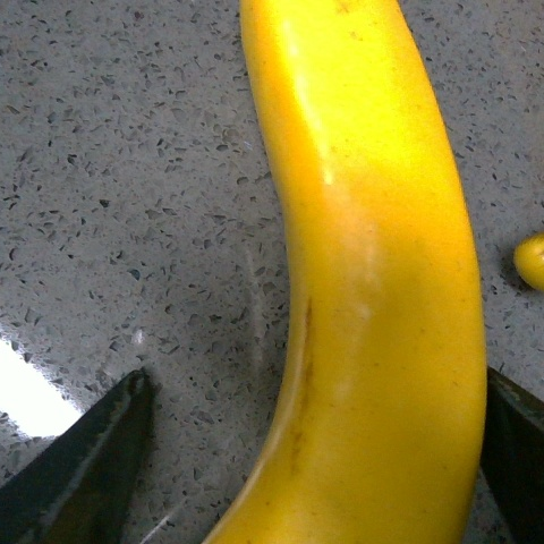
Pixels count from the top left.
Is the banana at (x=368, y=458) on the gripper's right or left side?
right
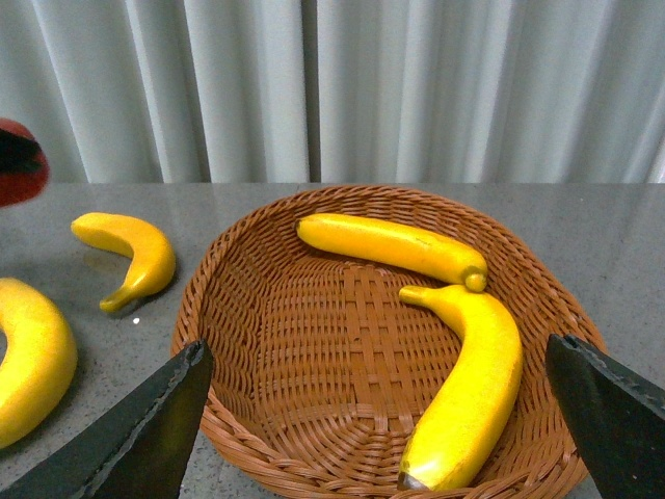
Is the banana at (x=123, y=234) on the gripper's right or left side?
left
